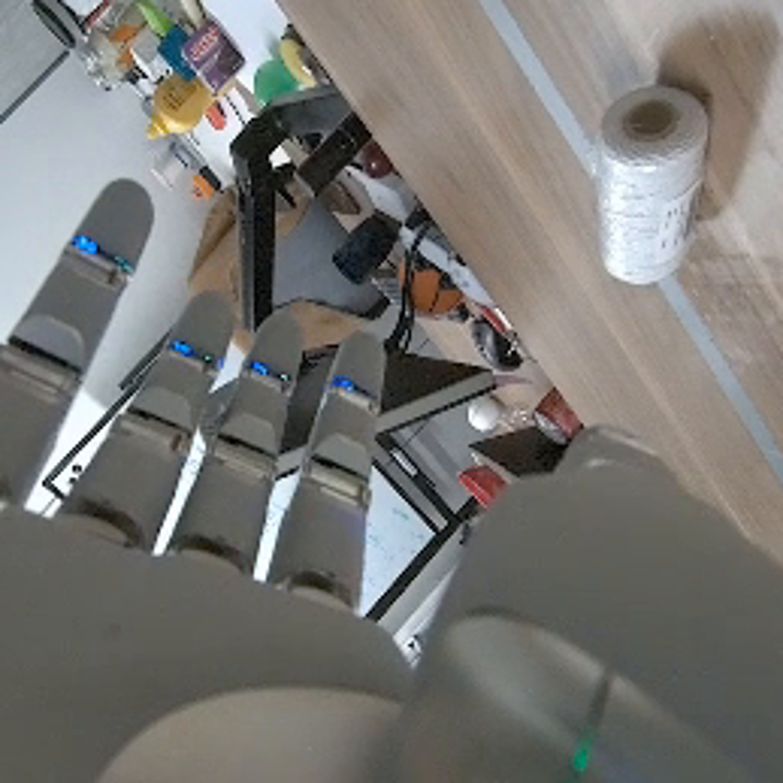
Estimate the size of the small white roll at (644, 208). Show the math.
Actual size ≈ 10.2 cm
Opposite edges: (635, 283), (660, 85)
Size in the image = √((660 - 635)² + (283 - 85)²) = 200 px
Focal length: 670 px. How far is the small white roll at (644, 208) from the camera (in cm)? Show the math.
Depth = focal length × actual size / size in the image = 670 × 10.2 / 200 = 34.2 cm
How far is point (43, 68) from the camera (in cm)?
205.1
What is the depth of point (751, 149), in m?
0.330
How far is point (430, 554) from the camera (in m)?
2.439
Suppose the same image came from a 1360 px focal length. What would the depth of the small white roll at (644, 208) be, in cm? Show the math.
Depth = focal length × actual size / size in the image = 1360 × 10.2 / 200 = 69.4 cm
